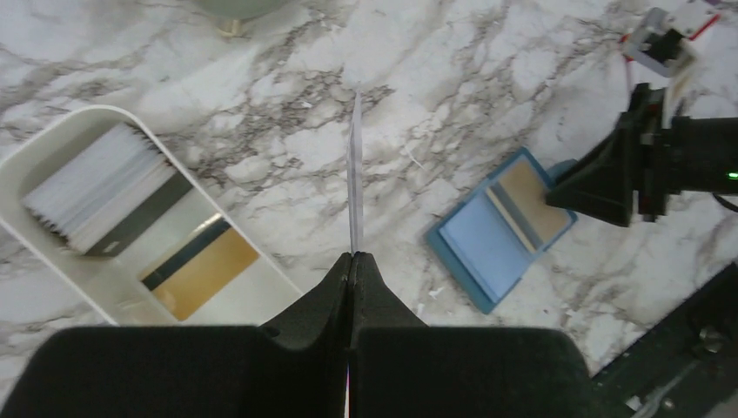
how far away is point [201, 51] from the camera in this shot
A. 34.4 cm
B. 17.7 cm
A.
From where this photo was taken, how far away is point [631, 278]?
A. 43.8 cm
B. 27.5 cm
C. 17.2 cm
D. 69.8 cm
A.
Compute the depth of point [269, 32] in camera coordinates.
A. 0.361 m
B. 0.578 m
A.
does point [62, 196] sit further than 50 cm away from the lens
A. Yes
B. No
B.
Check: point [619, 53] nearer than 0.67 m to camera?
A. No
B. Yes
B.
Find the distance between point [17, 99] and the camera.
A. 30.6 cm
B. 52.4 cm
A.
